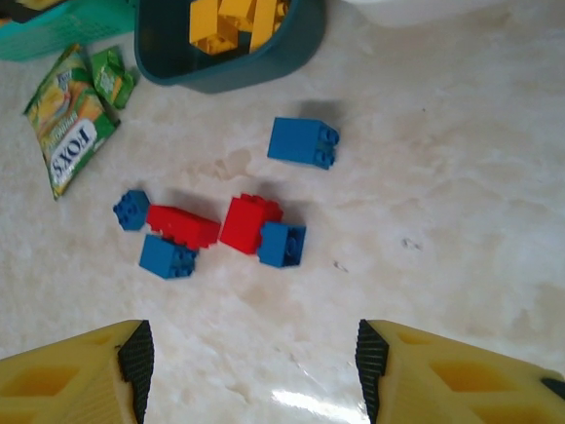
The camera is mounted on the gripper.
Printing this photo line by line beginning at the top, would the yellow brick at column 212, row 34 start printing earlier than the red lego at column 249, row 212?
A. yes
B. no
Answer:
A
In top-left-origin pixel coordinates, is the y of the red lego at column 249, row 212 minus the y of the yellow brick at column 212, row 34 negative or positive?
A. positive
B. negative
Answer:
A
